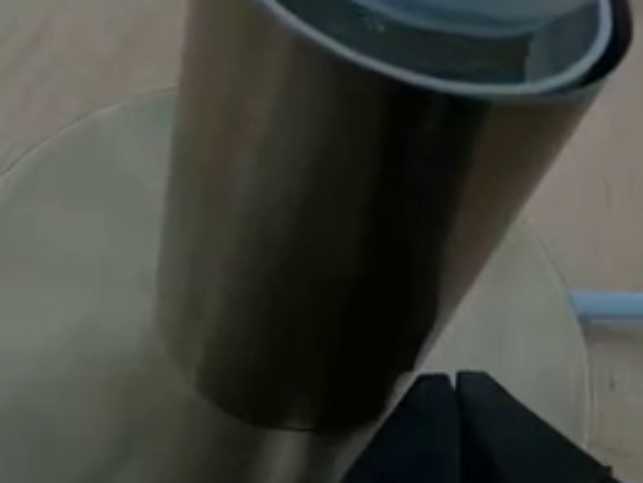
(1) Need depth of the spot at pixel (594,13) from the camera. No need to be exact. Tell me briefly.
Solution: Looks like 7 cm.
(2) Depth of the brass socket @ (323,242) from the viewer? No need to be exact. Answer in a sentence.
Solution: I'd estimate 8 cm.
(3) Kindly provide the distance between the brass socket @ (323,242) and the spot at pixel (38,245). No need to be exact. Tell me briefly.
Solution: Straight line: 6 cm.
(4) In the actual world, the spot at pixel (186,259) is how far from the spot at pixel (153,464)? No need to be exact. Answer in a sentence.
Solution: I'd say 3 cm.
